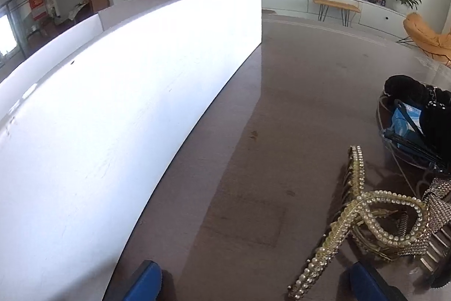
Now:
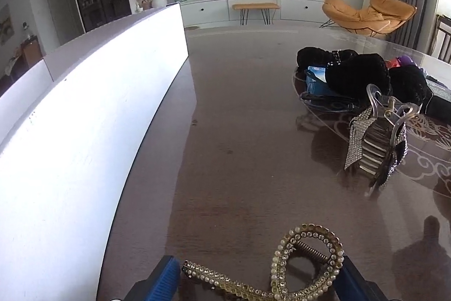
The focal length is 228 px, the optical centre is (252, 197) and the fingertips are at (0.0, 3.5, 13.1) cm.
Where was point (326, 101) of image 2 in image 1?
[412, 149]
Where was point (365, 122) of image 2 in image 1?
[448, 205]
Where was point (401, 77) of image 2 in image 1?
out of view
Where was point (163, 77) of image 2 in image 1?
[228, 64]
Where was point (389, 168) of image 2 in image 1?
out of view
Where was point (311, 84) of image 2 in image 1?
[399, 120]
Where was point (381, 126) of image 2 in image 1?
out of view
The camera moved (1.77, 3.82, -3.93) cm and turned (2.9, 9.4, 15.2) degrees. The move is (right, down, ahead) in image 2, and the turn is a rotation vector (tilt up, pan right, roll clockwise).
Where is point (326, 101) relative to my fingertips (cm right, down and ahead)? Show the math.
Match in image 1: (412, 149)
Lens distortion: too large to triangulate
Depth by eye: about 22.1 cm
Right of the camera: about 8.0 cm
Down from the camera: about -10.5 cm
Offset = (right, down, depth) - fingertips = (8.0, -10.5, 22.1) - (0.0, 3.5, 13.1) = (8.0, -14.0, 9.0) cm
Between the fingers? no
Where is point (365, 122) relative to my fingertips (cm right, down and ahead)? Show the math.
Match in image 1: (448, 205)
Lens distortion: noticeable, but triangulation still works here
Corrected for the turn = (448, 205) rotated by (-2.9, -9.4, -15.2) degrees = (388, 174)
Disparity in y = 174 - 122 = 52 px
Pixels from centre = 174 - 197 = -23 px
Depth = (focal length * move down - pixels from centre * move ahead) / disparity = (228 * 3.82 - (-23) * (-3.93)) / 52 = (870.96 - 90.39) / 52 = 780.57 / 52 = 15.0 cm
Right of the camera: about 8.5 cm
Down from the camera: about -5.7 cm
Offset = (right, down, depth) - fingertips = (8.5, -5.7, 15.0) - (0.0, 3.5, 13.1) = (8.5, -9.2, 1.9) cm
Between the fingers? no
